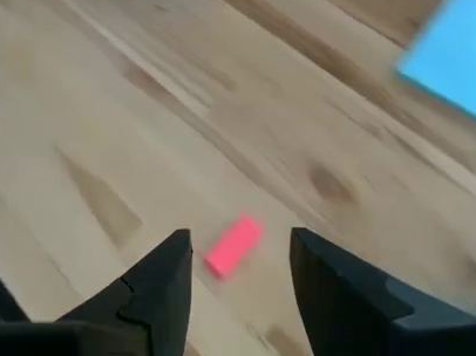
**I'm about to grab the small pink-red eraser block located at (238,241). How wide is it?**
Around 2.2 centimetres

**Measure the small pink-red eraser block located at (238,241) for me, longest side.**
Around 4.7 centimetres

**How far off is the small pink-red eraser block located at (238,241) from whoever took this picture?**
Around 27.9 centimetres

